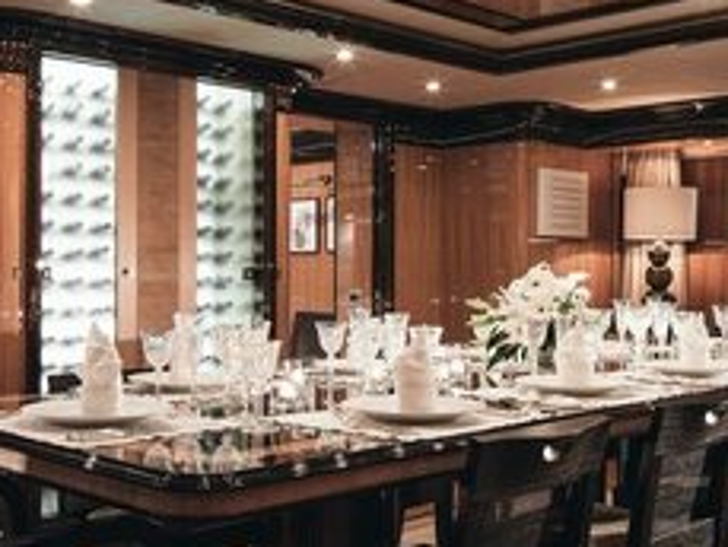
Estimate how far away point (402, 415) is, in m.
2.436
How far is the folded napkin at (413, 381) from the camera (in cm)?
245.9
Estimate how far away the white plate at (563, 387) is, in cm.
298.4
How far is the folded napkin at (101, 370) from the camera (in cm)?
241.0
